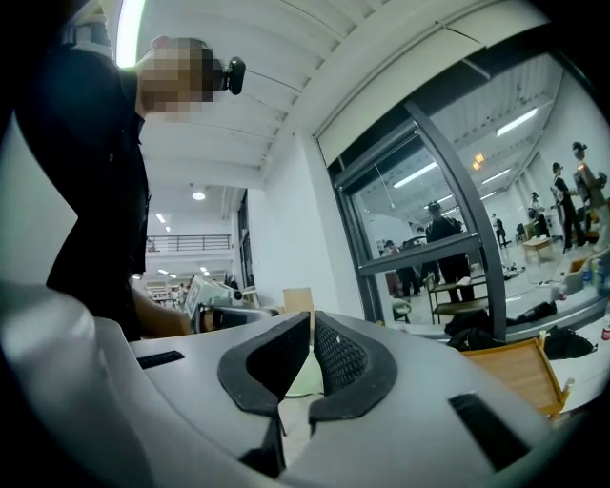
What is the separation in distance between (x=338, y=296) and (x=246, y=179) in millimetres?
2077

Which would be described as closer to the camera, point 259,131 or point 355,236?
point 355,236

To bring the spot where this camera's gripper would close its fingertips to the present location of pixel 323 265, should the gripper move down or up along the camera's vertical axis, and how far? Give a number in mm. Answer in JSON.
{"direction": "down", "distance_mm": 112}

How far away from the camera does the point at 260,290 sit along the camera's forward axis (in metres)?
2.500

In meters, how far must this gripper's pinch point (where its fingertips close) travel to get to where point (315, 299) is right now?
1.161

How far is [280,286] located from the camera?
1.771 metres

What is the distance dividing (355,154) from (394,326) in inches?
65.16

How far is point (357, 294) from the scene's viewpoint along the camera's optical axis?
1070 millimetres

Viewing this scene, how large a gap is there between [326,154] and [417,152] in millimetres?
832

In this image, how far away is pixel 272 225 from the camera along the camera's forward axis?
190.5 cm

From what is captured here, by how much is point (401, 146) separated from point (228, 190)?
212.83 inches

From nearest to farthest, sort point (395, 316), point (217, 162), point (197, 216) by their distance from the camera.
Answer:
point (395, 316), point (217, 162), point (197, 216)

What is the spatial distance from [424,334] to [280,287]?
1.584m

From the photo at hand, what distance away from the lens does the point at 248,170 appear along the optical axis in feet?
6.716

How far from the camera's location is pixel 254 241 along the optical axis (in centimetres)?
272.1

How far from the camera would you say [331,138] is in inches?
48.41

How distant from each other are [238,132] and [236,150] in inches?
11.12

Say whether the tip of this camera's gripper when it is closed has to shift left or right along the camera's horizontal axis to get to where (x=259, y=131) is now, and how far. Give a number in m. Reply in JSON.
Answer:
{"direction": "left", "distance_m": 0.626}

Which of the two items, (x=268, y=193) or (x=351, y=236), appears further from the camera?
(x=268, y=193)

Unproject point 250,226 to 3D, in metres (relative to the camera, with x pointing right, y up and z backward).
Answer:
(-1.317, 0.380, -3.003)

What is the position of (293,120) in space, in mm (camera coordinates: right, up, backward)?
(-194, 1379, -1317)

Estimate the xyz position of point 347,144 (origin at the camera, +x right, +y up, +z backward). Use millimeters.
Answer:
(318, 856, -1077)

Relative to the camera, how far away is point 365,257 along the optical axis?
114.2cm

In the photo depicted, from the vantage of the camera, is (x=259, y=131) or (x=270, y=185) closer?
(x=259, y=131)

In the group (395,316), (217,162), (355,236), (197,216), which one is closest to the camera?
(355,236)

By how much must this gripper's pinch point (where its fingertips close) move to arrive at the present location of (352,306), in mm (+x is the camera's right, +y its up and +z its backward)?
(319, -416, -898)

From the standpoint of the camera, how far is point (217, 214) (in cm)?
550.6
